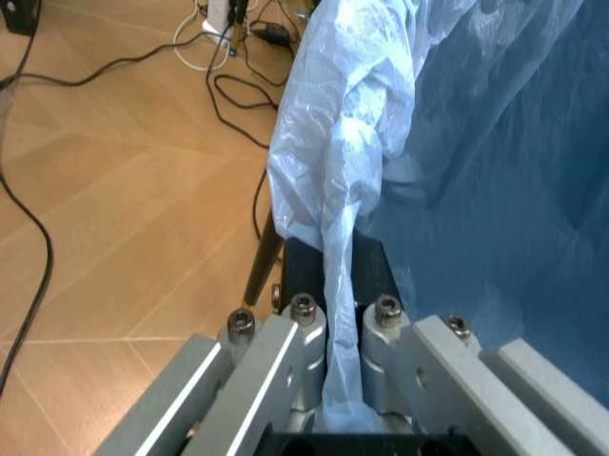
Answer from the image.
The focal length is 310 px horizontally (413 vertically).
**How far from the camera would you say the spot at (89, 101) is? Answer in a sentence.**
The camera sees the spot at (89, 101) at a depth of 80.5 centimetres.

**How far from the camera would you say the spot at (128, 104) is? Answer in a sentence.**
The camera sees the spot at (128, 104) at a depth of 84.2 centimetres.

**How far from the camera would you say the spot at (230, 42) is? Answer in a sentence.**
The camera sees the spot at (230, 42) at a depth of 106.9 centimetres.

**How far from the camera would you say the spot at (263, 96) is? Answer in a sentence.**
The camera sees the spot at (263, 96) at a depth of 103.6 centimetres.

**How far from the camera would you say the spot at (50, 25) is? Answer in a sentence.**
The camera sees the spot at (50, 25) at a depth of 88.0 centimetres.

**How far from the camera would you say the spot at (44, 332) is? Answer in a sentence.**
The camera sees the spot at (44, 332) at a depth of 55.4 centimetres.

